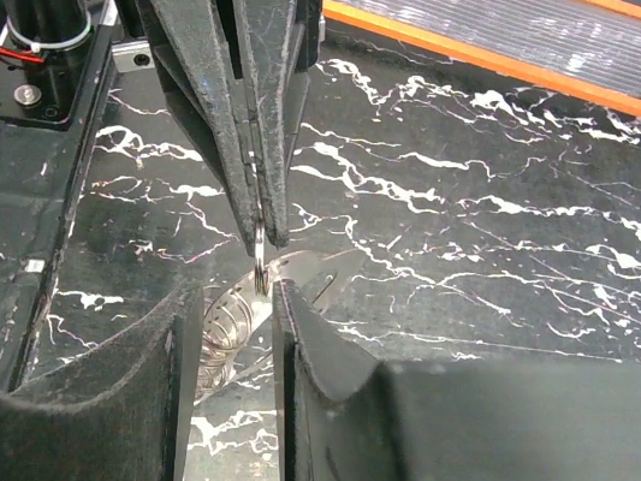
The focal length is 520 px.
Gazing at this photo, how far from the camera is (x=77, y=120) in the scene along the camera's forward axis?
1.274 ft

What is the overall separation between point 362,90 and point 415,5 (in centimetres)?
15.1

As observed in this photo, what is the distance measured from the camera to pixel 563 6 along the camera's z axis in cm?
62.7

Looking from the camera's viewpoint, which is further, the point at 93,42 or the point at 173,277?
the point at 93,42

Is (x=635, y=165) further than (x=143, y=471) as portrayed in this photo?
Yes

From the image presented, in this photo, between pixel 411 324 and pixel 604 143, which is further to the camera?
pixel 604 143

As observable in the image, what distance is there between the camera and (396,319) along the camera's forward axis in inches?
15.03

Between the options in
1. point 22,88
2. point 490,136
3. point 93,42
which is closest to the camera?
point 22,88

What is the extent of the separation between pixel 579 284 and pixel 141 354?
429 millimetres

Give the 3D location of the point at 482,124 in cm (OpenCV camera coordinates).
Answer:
(15.1, -11.0, 50.8)

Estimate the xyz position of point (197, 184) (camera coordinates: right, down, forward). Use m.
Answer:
(-0.094, -0.043, 0.390)

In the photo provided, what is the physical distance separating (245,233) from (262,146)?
26mm

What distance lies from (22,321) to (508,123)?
17.79 inches

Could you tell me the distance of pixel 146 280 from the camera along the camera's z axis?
34.3 centimetres

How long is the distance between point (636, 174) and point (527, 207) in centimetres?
14.2

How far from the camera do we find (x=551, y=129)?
53.0cm

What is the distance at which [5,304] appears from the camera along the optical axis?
0.31 meters

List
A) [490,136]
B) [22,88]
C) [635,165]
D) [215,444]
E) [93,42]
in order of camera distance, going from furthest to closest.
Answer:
[635,165], [490,136], [93,42], [22,88], [215,444]

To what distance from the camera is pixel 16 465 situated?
0.04 m

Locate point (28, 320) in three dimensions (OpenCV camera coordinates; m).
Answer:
(-0.183, 0.050, 0.309)

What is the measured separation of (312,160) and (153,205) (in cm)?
13.6

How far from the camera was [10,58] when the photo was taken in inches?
15.25

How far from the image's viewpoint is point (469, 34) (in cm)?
56.5
